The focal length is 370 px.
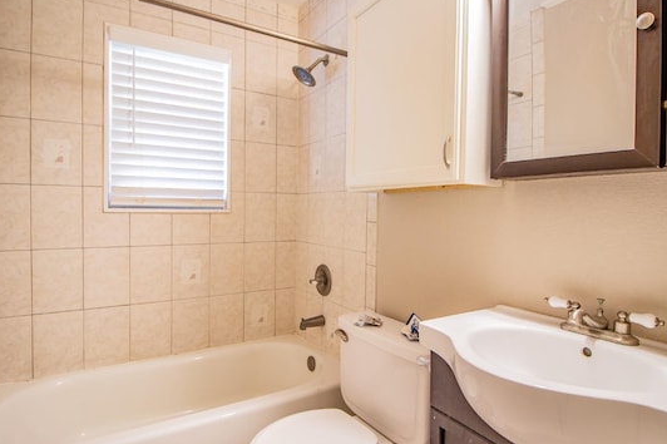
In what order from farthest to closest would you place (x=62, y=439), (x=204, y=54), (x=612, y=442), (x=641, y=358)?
(x=204, y=54) > (x=62, y=439) > (x=641, y=358) > (x=612, y=442)

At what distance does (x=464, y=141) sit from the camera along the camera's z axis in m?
1.04

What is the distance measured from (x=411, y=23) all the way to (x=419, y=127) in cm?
34

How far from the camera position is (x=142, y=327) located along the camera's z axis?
196 cm

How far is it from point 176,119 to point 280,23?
920 millimetres

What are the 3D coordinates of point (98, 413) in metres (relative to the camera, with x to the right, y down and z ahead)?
(-1.14, 0.93, 1.77)

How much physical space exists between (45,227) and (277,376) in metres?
1.43

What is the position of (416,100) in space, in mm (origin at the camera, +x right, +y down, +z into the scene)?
(266, -384, 1177)

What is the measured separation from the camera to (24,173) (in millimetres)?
1705

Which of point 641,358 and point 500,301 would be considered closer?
point 641,358

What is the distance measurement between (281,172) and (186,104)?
0.66 meters

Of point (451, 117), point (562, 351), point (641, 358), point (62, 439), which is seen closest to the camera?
point (641, 358)

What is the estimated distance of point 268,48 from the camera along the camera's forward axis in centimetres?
229

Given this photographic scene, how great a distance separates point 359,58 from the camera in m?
1.43

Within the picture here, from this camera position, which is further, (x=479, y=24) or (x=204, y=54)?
(x=204, y=54)

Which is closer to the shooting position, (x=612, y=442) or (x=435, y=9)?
(x=612, y=442)

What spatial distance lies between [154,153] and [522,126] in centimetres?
181

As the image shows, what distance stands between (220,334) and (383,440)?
1.24 meters

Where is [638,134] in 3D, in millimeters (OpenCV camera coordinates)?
(640, -182, 770)

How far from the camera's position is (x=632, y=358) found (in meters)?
0.76

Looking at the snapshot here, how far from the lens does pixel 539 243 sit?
1055 mm

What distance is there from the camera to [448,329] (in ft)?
2.96

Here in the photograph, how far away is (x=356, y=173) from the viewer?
57.0 inches
